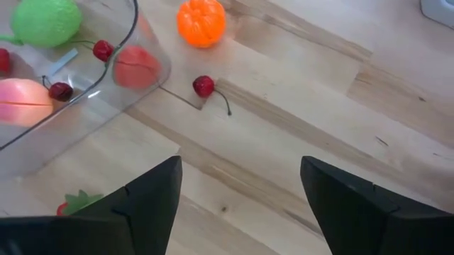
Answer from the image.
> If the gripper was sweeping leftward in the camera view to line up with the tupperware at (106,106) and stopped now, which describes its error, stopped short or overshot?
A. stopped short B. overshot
A.
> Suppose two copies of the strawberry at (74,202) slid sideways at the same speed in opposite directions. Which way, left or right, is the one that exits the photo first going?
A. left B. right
A.
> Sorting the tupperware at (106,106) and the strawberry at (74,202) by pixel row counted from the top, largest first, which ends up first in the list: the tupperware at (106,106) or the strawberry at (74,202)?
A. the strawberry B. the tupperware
A.
